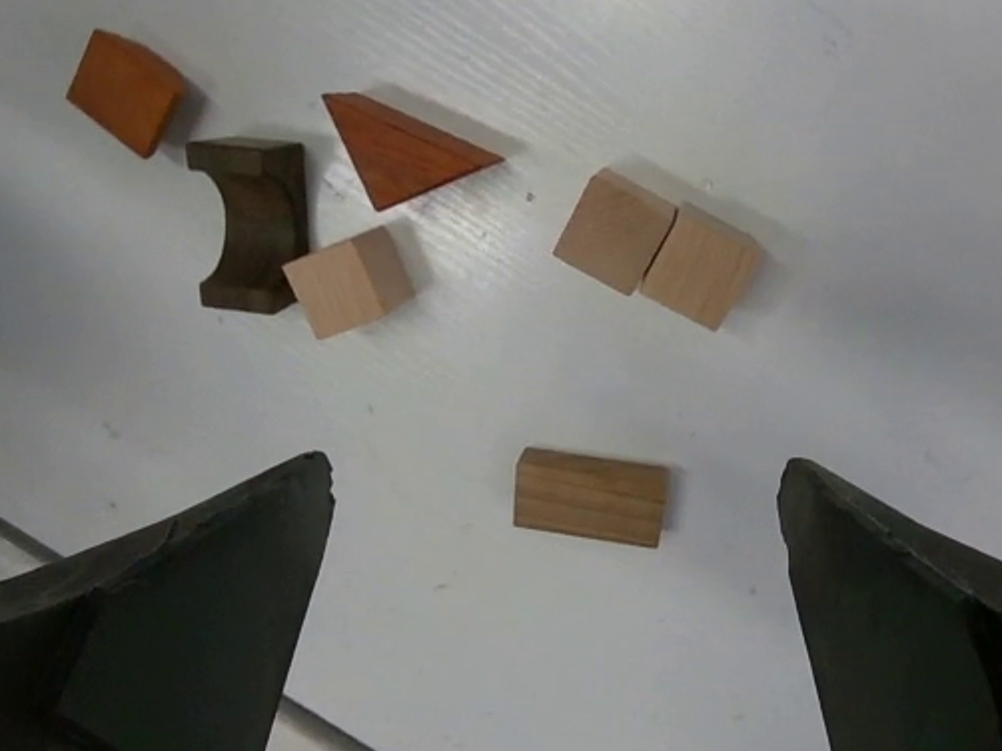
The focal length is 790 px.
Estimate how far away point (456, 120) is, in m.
0.279
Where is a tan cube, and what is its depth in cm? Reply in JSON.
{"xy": [354, 280], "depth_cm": 27.5}
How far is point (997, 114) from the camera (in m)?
0.252
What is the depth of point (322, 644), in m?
0.376
